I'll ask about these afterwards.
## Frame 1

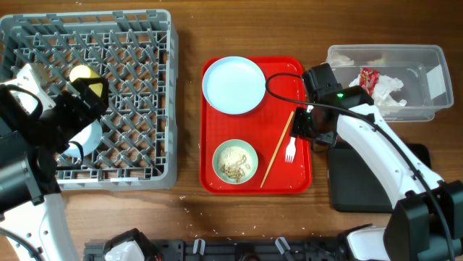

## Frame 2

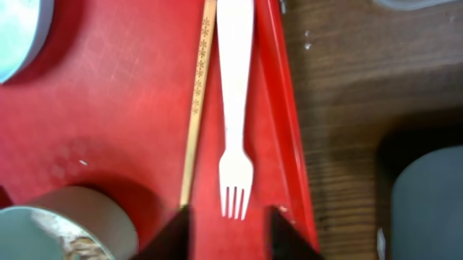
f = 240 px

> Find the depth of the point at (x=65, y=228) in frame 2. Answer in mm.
220 millimeters
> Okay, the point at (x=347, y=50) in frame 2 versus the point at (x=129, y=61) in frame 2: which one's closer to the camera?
the point at (x=347, y=50) in frame 2
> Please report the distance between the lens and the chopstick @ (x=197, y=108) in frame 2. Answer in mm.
167 millimeters
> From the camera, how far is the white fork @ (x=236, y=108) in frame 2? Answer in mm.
157 millimeters
